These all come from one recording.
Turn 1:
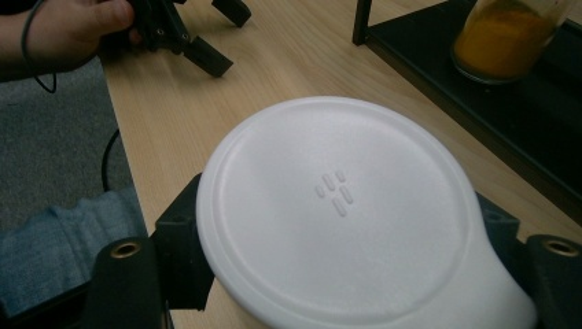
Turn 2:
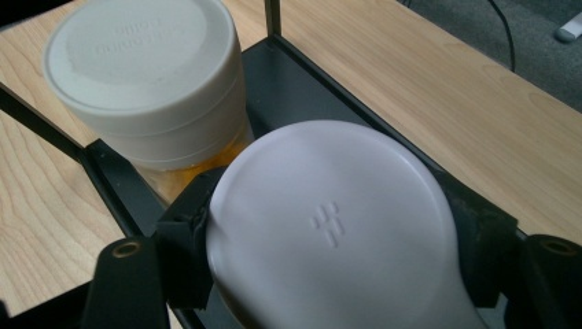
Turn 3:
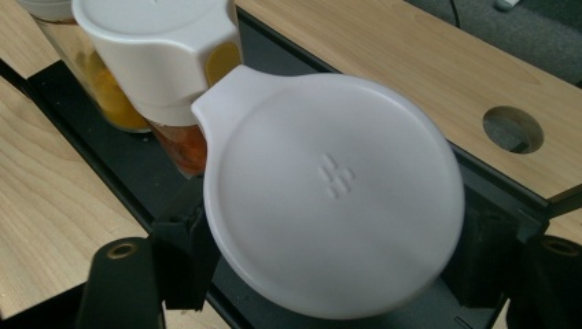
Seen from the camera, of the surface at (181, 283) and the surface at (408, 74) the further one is the surface at (408, 74).
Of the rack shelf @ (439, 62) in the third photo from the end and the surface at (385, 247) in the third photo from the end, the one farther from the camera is the rack shelf @ (439, 62) in the third photo from the end.
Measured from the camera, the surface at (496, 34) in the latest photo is 48 inches away.
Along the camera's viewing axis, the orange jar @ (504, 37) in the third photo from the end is 9 inches out.
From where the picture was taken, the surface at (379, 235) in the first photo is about 3 inches away.
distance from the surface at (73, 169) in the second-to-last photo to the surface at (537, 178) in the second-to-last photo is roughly 15 inches
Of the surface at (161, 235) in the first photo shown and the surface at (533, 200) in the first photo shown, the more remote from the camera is the surface at (533, 200) in the first photo shown.
